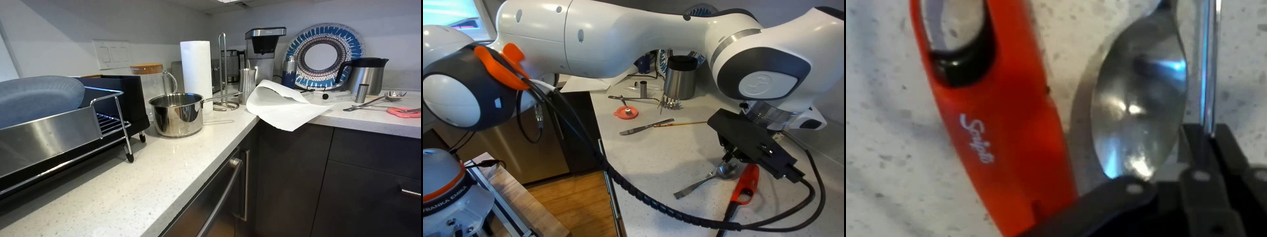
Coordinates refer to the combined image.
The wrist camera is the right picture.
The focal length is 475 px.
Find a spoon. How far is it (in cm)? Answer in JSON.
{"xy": [1140, 94], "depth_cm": 18.2}
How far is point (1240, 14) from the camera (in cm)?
19.5
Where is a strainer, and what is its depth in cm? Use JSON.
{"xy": [1210, 32], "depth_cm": 18.2}
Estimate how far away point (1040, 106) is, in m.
0.164
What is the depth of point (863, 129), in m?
0.181
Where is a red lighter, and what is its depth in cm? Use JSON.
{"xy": [1016, 116], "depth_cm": 16.2}
